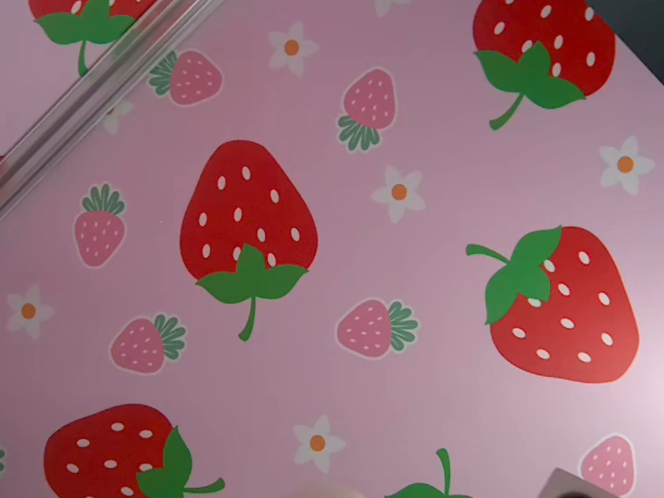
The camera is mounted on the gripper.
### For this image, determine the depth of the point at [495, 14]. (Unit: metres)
Approximately 0.646 metres.

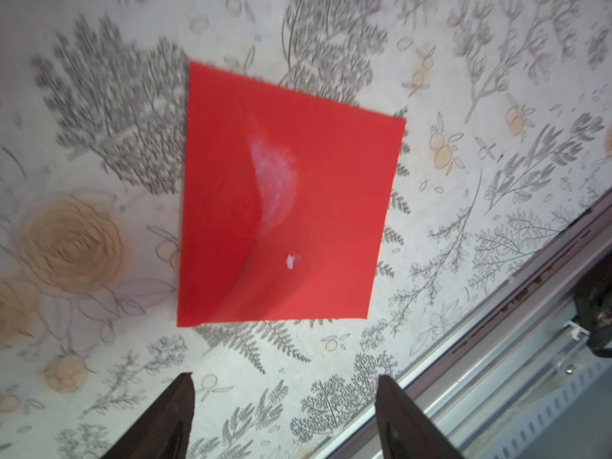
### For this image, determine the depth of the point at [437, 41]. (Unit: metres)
Approximately 0.139 metres.

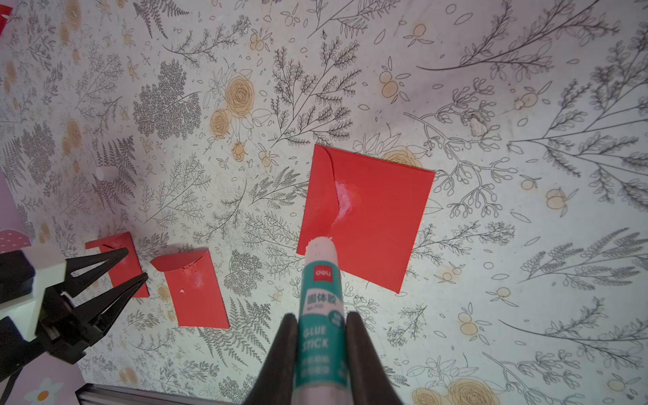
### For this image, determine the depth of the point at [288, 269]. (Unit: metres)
Approximately 0.266 metres.

